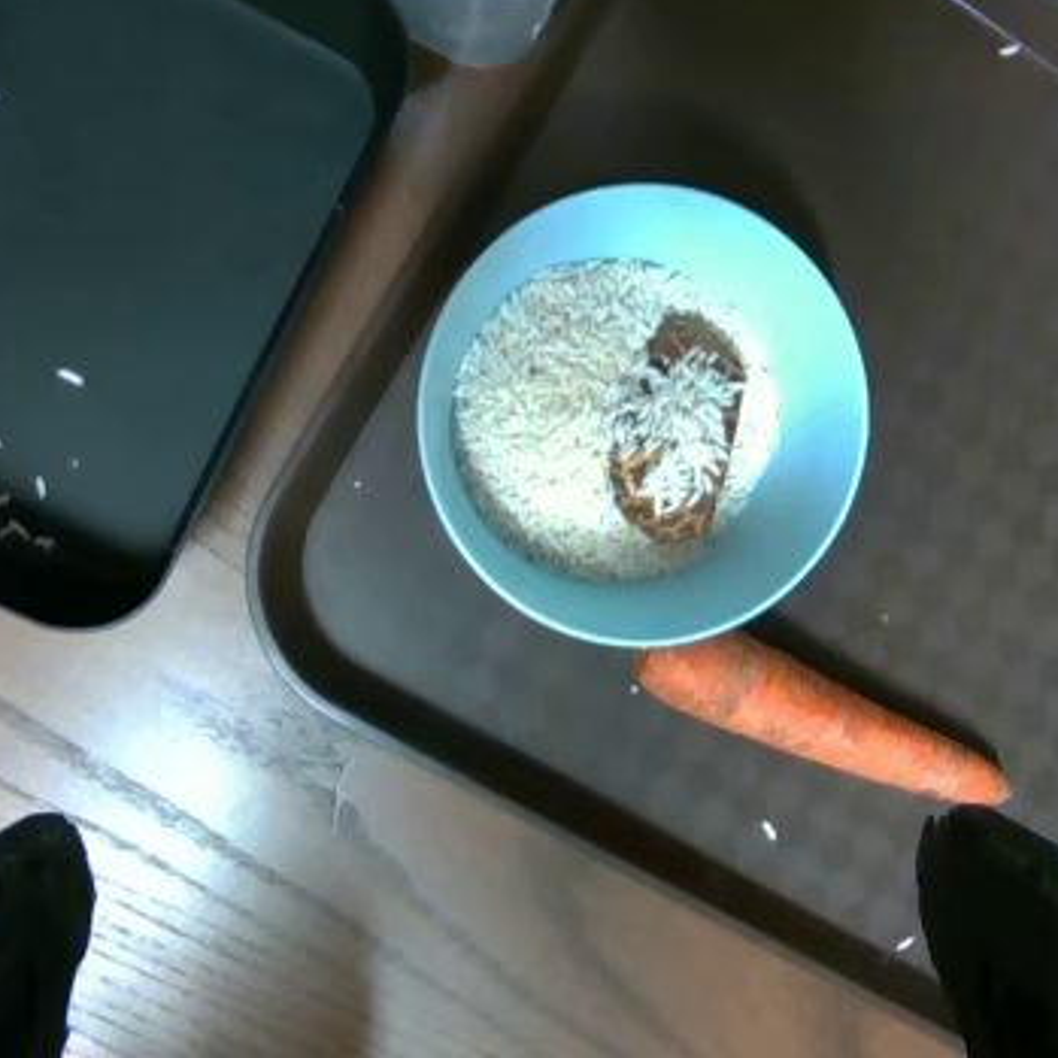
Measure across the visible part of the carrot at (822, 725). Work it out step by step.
True span ≈ 2.4 cm
Edges: (810, 759), (838, 686)
Span in the image = sqrt((838 - 810)^2 + (759 - 686)^2) = 78 px
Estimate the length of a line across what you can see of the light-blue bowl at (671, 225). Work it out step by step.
True span ≈ 12.2 cm
Edges: (644, 186), (644, 644)
Span in the image = 644 - 186 = 458 px
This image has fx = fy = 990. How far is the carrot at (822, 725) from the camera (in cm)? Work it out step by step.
Depth = focal length * true span / span in the image = 990 * 2.4 / 78 = 30.5 cm
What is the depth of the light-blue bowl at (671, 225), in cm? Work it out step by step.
Depth = focal length * true span / span in the image = 990 * 12.2 / 458 = 26.4 cm
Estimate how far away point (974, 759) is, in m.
0.310
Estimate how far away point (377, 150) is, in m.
0.289
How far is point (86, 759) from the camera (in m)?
0.296
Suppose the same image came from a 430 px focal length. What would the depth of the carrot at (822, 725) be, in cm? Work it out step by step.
Depth = focal length * true span / span in the image = 430 * 2.4 / 78 = 13.2 cm
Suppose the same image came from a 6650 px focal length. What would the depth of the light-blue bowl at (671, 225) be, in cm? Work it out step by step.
Depth = focal length * true span / span in the image = 6650 * 12.2 / 458 = 177.1 cm
